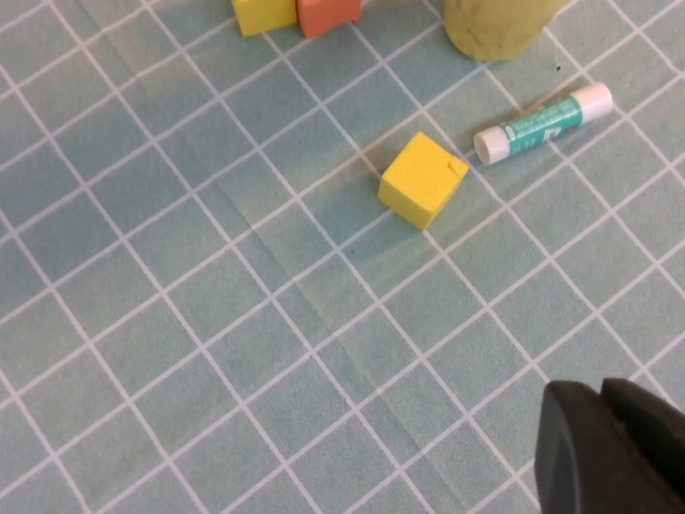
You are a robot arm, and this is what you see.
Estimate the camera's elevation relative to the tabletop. 36.5 cm
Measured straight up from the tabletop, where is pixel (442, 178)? 3.5 cm
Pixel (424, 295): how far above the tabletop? 0.0 cm
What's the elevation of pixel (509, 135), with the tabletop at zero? 1.7 cm
